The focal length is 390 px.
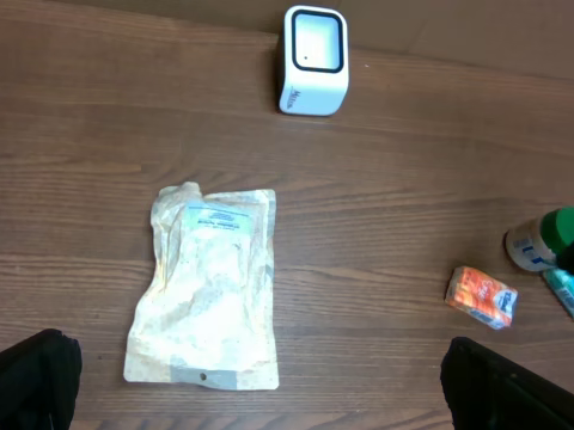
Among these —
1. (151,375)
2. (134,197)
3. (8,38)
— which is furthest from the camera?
(8,38)

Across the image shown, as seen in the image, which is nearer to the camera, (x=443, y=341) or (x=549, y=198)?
(x=443, y=341)

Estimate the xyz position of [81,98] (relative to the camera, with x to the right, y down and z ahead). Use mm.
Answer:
(-265, -151, 481)

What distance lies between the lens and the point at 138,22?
0.551m

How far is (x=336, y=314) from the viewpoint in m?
0.467

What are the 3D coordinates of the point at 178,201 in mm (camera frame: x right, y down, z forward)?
(-121, -15, 427)

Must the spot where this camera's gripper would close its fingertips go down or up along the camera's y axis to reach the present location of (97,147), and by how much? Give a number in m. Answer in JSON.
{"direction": "up", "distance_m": 0.117}

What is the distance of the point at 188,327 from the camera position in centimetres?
38.9

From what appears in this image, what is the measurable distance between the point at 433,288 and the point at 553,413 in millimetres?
479

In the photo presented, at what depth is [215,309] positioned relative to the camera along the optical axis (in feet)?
1.318

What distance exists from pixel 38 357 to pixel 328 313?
1.338ft

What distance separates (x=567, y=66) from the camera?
0.721 m

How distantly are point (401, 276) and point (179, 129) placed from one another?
0.345m

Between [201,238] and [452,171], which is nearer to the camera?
[201,238]

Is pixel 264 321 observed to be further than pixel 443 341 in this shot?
No

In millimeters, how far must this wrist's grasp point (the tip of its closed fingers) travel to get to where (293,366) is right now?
362

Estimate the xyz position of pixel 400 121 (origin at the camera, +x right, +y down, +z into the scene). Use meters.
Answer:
(0.172, -0.144, 0.609)

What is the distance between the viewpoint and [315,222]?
0.505 m

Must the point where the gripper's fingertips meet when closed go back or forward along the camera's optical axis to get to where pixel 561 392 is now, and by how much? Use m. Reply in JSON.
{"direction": "back", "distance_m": 0.025}

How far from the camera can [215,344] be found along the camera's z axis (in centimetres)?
39.4

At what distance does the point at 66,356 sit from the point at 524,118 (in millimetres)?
775

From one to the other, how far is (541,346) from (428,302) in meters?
0.164

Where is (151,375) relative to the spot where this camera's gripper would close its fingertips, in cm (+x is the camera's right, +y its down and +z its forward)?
(-11.9, 11.7, 25.9)

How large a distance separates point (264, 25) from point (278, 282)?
39.9cm

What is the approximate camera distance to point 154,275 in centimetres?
42.4

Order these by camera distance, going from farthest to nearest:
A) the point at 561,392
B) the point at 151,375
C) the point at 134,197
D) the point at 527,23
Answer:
the point at 527,23, the point at 134,197, the point at 151,375, the point at 561,392

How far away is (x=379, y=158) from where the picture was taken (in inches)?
22.51
